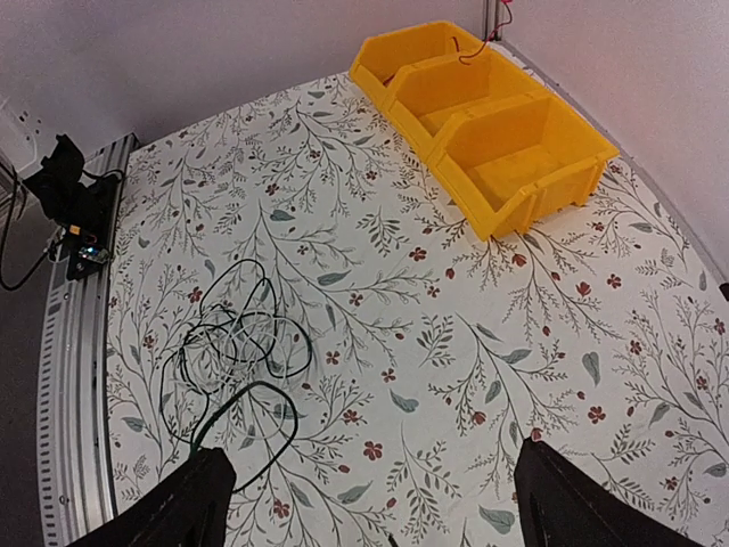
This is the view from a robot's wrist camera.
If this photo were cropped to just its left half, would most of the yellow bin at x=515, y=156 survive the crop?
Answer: no
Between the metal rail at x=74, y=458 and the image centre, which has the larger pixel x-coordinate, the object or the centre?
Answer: the centre
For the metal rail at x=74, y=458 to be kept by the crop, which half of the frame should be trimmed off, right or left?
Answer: right
